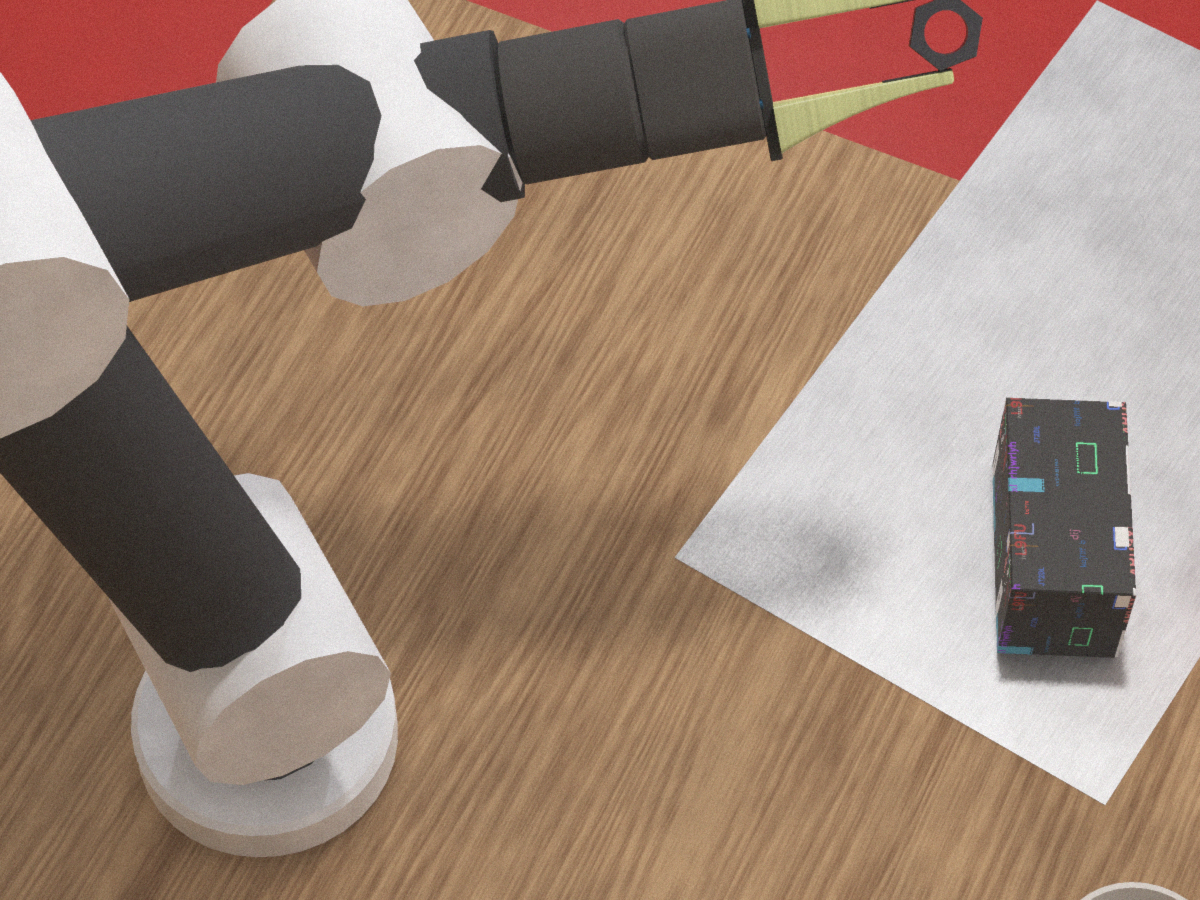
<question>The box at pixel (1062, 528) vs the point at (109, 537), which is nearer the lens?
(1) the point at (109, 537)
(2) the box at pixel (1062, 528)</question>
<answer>(1) the point at (109, 537)</answer>
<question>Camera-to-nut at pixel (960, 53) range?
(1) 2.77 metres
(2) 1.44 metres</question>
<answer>(2) 1.44 metres</answer>
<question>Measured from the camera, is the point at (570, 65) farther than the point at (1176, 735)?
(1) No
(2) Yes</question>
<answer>(1) No</answer>
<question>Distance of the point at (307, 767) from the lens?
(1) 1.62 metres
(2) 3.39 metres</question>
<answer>(1) 1.62 metres</answer>
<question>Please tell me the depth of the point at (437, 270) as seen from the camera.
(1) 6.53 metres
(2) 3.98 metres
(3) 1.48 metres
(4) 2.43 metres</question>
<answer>(3) 1.48 metres</answer>
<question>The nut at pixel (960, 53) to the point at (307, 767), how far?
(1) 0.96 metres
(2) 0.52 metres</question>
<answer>(2) 0.52 metres</answer>
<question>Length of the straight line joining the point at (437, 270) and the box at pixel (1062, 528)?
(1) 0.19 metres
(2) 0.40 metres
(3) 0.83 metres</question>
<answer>(2) 0.40 metres</answer>
